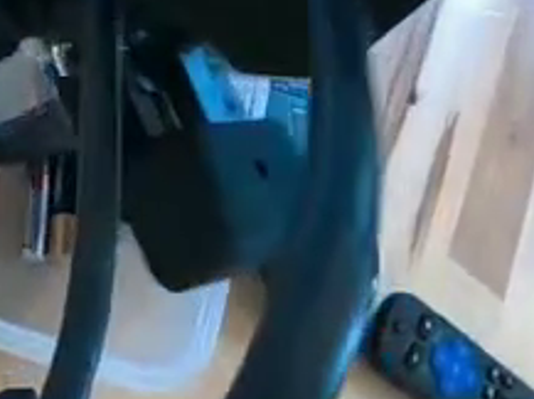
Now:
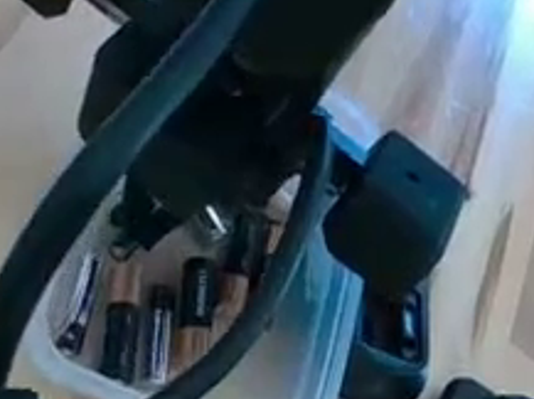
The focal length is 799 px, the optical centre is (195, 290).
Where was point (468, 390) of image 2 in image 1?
[406, 305]
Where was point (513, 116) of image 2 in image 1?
[464, 16]
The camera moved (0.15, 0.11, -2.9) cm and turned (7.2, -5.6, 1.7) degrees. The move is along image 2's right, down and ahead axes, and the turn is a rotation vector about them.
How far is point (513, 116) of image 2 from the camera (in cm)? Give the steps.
In image 1: (464, 16)
Lens distortion: small
Without the rotation = (464, 16) rotated by (-7.2, 5.6, -1.7) degrees = (536, 107)
Parallax in x = 536 - 513 = 23 px
Pixels from centre = 536 - 195 = 341 px
Depth = (focal length * move right - pixels from centre * move ahead) / parallax = (799 * 0.15 - 341 * (-2.9)) / 23 = (119.85 - (-988.9)) / 23 = 1108.75 / 23 = 48.2 cm
